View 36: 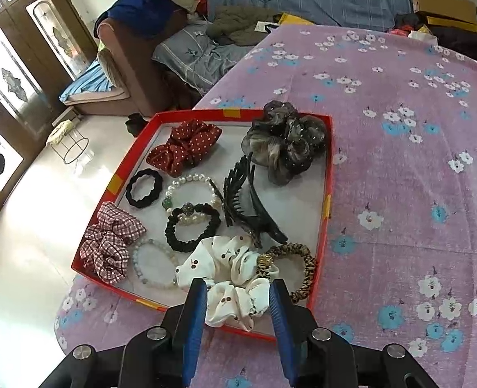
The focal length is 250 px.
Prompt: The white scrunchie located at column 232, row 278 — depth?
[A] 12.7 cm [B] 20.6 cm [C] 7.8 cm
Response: B

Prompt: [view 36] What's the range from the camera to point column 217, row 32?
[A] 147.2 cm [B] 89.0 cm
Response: A

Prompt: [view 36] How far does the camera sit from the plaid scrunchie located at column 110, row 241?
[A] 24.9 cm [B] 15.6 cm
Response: A

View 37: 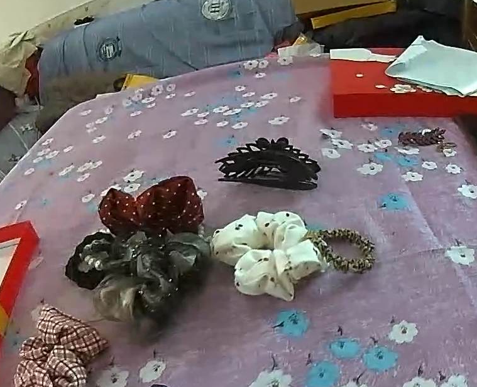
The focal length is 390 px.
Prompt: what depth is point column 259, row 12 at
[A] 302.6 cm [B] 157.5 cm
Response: B

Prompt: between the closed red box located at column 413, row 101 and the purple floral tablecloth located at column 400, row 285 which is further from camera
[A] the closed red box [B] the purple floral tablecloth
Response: A

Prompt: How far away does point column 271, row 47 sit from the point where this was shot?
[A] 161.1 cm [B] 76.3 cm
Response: A

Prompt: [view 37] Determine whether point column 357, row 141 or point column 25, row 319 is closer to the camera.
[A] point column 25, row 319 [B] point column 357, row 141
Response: A

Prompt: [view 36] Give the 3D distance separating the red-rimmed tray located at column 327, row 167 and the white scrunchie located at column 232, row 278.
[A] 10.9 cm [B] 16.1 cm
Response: B

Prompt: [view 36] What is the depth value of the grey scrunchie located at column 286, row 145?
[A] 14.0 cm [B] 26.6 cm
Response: B

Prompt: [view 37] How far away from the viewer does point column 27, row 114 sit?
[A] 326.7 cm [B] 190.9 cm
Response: B

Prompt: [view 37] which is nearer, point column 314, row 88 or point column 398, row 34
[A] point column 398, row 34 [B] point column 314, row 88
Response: B

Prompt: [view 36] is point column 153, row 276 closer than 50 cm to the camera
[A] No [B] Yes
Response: B

